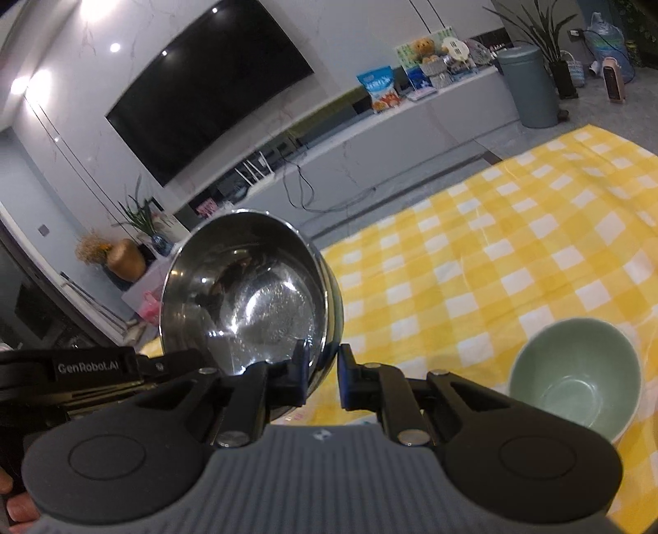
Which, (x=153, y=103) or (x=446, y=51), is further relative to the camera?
(x=153, y=103)

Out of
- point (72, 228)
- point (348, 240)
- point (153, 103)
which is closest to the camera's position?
point (348, 240)

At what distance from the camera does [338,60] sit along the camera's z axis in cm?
136.6

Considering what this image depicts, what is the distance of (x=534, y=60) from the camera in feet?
2.833

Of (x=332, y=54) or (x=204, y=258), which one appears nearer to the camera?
(x=204, y=258)

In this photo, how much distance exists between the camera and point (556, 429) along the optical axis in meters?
0.049

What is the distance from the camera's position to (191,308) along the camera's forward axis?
0.182 m

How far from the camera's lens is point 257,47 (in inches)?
49.17

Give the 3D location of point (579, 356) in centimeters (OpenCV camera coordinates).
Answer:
(17.7, 5.5, 15.5)

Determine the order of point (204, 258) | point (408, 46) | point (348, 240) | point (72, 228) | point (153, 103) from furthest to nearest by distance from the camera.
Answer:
point (72, 228) → point (153, 103) → point (408, 46) → point (348, 240) → point (204, 258)

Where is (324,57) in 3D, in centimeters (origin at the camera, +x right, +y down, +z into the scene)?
(-0.5, -118.9, 135.6)

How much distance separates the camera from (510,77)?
40.43 inches

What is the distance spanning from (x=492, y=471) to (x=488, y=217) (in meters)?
0.368

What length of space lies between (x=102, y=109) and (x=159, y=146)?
2.059 feet

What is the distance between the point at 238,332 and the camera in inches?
7.29

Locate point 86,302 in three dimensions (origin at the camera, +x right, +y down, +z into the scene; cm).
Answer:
(-198.5, 21.3, 198.9)

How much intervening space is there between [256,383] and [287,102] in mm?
1780

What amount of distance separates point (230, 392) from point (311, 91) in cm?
176.3

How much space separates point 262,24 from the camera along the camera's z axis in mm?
1165

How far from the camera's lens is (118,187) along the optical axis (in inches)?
72.69

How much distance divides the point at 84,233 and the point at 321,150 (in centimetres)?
219.6

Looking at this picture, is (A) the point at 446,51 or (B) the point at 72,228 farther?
(B) the point at 72,228

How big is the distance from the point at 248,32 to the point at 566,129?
1.640 metres
